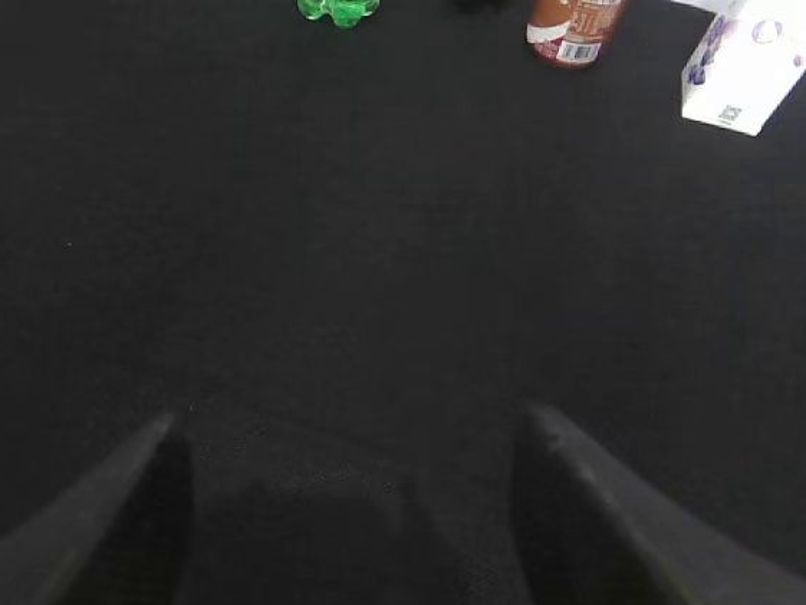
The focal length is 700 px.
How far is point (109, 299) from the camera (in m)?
0.306
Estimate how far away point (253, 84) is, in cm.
39.3
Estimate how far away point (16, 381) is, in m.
0.280
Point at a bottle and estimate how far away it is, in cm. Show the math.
Location: (569, 32)
Endpoints: (526, 34), (611, 34)
Apparent size = 611 − 526 = 85 px
Real size ≈ 4.9 cm
Depth = focal length × real size / apparent size = 700 × 4.9 / 85 = 40.4 cm
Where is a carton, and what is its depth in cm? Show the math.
Location: (757, 46)
Endpoints: (708, 32), (794, 84)
Apparent size = √((794 − 708)² + (84 − 32)²) = 100 px
Real size ≈ 5.5 cm
Depth = focal length × real size / apparent size = 700 × 5.5 / 100 = 38.5 cm
